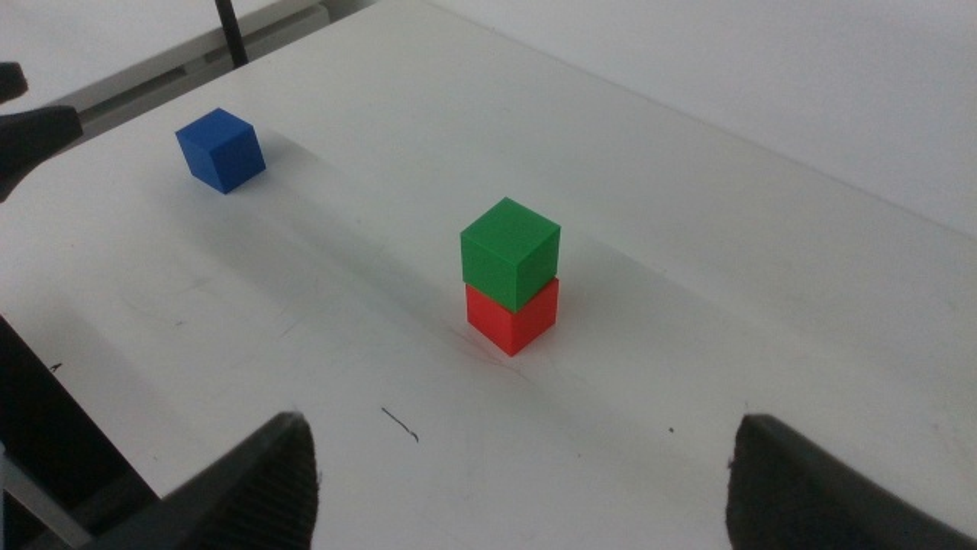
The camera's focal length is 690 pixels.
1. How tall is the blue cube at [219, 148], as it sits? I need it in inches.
In this pose, the height of the blue cube at [219, 148] is 1.9 inches.
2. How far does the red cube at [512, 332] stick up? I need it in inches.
As it sits, the red cube at [512, 332] is 1.9 inches tall.
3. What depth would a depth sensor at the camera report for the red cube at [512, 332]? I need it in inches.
In this image, the depth of the red cube at [512, 332] is roughly 19.9 inches.
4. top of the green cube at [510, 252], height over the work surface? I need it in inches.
The top of the green cube at [510, 252] is 4.2 inches above the work surface.
